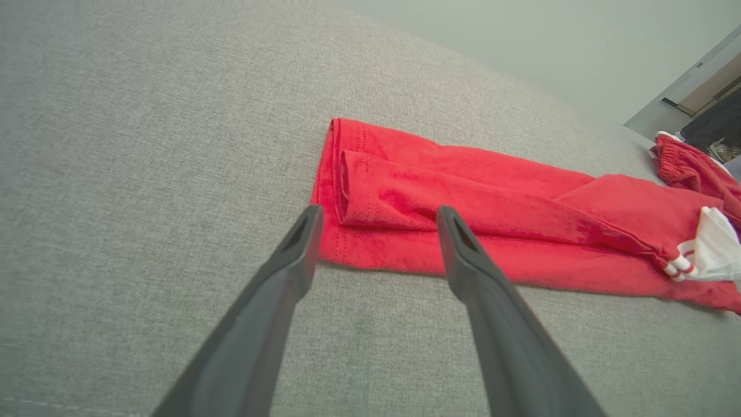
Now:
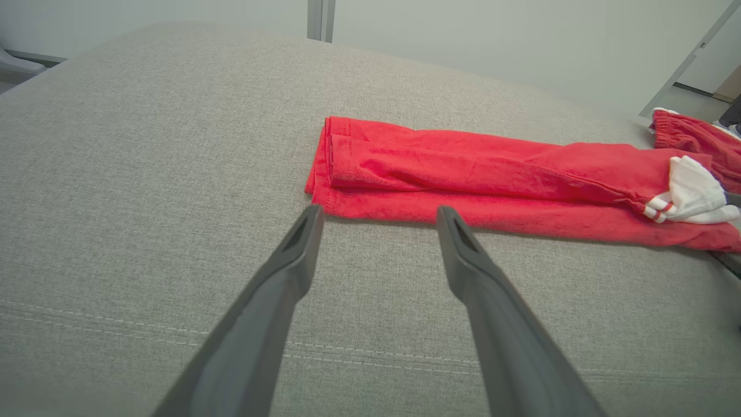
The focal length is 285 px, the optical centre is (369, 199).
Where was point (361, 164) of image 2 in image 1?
[381, 196]
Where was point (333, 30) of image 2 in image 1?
out of view
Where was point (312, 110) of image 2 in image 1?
[313, 101]
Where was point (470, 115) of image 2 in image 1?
[492, 125]
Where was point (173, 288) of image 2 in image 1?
[118, 365]
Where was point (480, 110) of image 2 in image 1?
[502, 118]
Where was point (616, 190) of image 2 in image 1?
[646, 243]
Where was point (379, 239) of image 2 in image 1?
[395, 293]
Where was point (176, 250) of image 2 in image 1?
[120, 309]
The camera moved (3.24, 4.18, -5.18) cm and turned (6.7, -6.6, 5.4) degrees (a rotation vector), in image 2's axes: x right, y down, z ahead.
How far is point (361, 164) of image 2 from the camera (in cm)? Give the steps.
Match in image 1: (381, 196)
Lens distortion: small
With the camera's turn undone = (381, 196) rotated by (-6.7, 6.6, -5.4) degrees = (416, 227)
Shift in y = 227 - 164 = 63 px
Pixels from centre = 227 - 199 = 28 px
Depth = (focal length · move down - pixels from centre · move ahead) / shift = (285 · 4.18 - 28 · (-5.18)) / 63 = (1191.3 - (-145.04)) / 63 = 1336.34 / 63 = 21.2 cm
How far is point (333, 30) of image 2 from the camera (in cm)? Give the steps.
Match in image 1: out of view, so can't triangulate
Depth ≈ 69.1 cm
